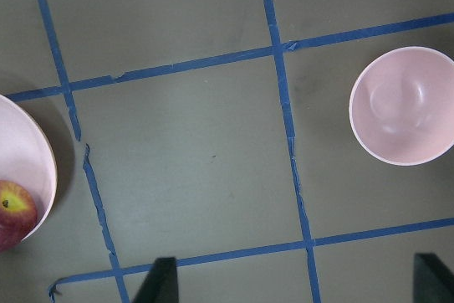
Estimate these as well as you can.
Query: If the apple slid sideways at a constant speed, which way, left or right, would get it out of the photo sooner?
Result: Left
Query: Were the apple dragged directly toward the gripper, would it drift left or right in this view?
Result: Right
